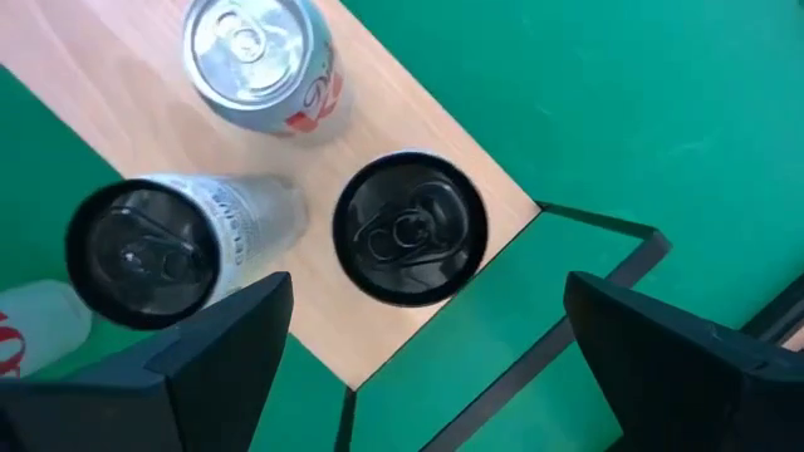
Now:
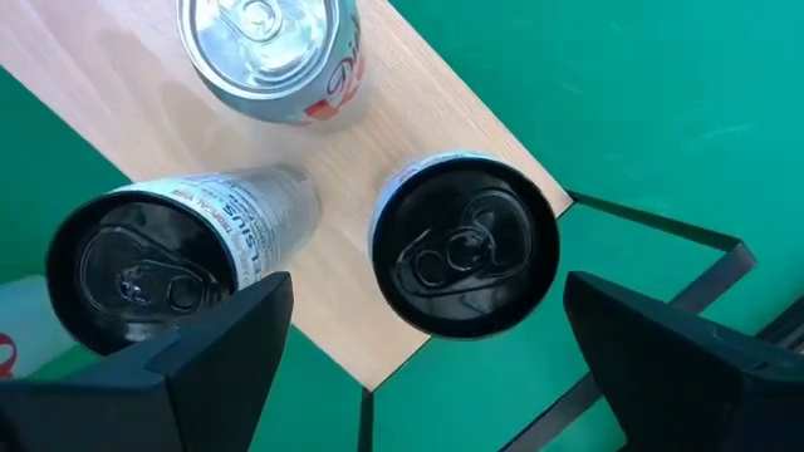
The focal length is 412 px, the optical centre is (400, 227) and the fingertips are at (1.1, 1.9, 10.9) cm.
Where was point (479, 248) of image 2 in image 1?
[422, 228]
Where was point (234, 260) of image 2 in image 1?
[218, 238]
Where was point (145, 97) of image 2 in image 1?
[152, 113]
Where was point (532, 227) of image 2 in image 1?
[467, 212]
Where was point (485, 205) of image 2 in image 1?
[427, 192]
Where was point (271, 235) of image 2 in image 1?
[255, 225]
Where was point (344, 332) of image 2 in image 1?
[329, 331]
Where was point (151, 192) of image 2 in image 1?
[153, 181]
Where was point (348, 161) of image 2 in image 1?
[333, 172]
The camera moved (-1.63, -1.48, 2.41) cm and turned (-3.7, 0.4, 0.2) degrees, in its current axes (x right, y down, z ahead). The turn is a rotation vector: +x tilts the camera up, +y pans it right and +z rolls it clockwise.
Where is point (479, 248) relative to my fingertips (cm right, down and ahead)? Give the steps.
In image 1: (422, 228)
Lens distortion: small
With the camera's turn undone = (422, 228) rotated by (3.7, -0.4, -0.2) degrees = (419, 201)
Shift in x = 419 - 479 = -60 px
Pixels from centre = 419 - 400 = 19 px
Depth = (focal length · move right - pixels from centre · move ahead) / shift = (412 · (-1.63) - 19 · 2.41) / (-60) = (-671.56 - 45.79) / (-60) = -717.35 / (-60) = 12.0 cm
Right of the camera = (x - centre x) · depth / focal length = (479 - 400) · 12.0 / 412 = 2.3 cm
Down from the camera = (y - centre y) · depth / focal length = (248 - 227) · 12.0 / 412 = 0.6 cm
From the fingertips = (right, down, depth) - fingertips = (2.3, 0.6, 12.0) - (1.1, 1.9, 10.9) = (1.2, -1.3, 1.1) cm
Between the fingers? maybe
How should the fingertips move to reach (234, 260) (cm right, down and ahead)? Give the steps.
In image 1: (218, 238)
Lens distortion: small
With the camera's turn undone = (218, 238) rotated by (3.7, -0.4, -0.2) degrees = (214, 212)
Shift in y = 212 - 260 = -48 px
Pixels from centre = 212 - 227 = -15 px
Depth = (focal length · move down - pixels from centre · move ahead) / shift = (412 · (-1.48) - (-15) · 2.41) / (-48) = (-609.76 - (-36.15)) / (-48) = -573.61 / (-48) = 12.0 cm
Right of the camera = (x - centre x) · depth / focal length = (234 - 400) · 12.0 / 412 = -4.8 cm
Down from the camera = (y - centre y) · depth / focal length = (260 - 227) · 12.0 / 412 = 1.0 cm
From the fingertips = (right, down, depth) - fingertips = (-4.8, 1.0, 12.0) - (1.1, 1.9, 10.9) = (-5.9, -0.9, 1.1) cm
Between the fingers? no
